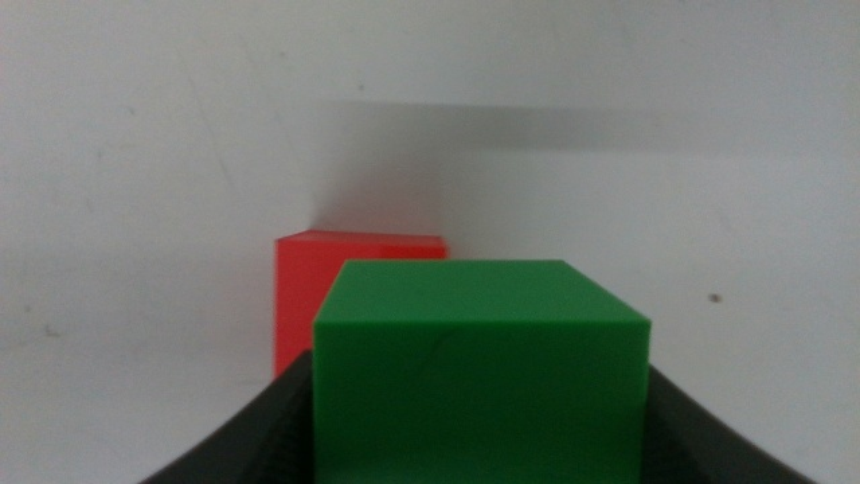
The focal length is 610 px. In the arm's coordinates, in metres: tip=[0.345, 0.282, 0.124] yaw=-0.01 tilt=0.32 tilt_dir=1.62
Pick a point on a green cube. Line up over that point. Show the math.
Green cube: pixel (479, 366)
Going straight down, the gripper lands at: (464, 402)
Gap right in the picture ≈ 0.001 m
Gap up in the picture ≈ 0.013 m
Picture right, in the arm's axes = (cos(yaw), sin(yaw)) = (cos(-0.01), sin(-0.01)) = (1.000, -0.010)
Picture up, in the arm's axes = (-sin(yaw), cos(yaw)) = (0.010, 1.000)
Move = gap right × picture right + gap up × picture up = 0.001 × (1.000, -0.010) + 0.013 × (0.010, 1.000) = (0.001, 0.013) m
Goal = tip + move = (0.345, 0.282) + (0.001, 0.013) = (0.346, 0.295) m
Length of the move = √(0.001² + 0.013²) = 0.013 m
Lined up already (within 0.02 m)? 0.013 < 0.02, so yes
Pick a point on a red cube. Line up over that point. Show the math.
Red cube: pixel (300, 293)
Going straight down, the gripper lands at: (464, 402)
Gap right in the picture ≈ -0.050 m
Gap up in the picture ≈ 0.011 m
Picture right, in the arm's axes = (cos(yaw), sin(yaw)) = (cos(-0.01), sin(-0.01)) = (1.000, -0.010)
Picture up, in the arm's axes = (-sin(yaw), cos(yaw)) = (0.010, 1.000)
Move = gap right × picture right + gap up × picture up = -0.050 × (1.000, -0.010) + 0.011 × (0.010, 1.000) = (-0.050, 0.011) m
Goal = tip + move = (0.345, 0.282) + (-0.050, 0.011) = (0.295, 0.293) m
Length of the move = √((-0.050)² + 0.011²) = 0.051 m
Lined up already (within 0.02 m)? 0.051 ≥ 0.02, so no
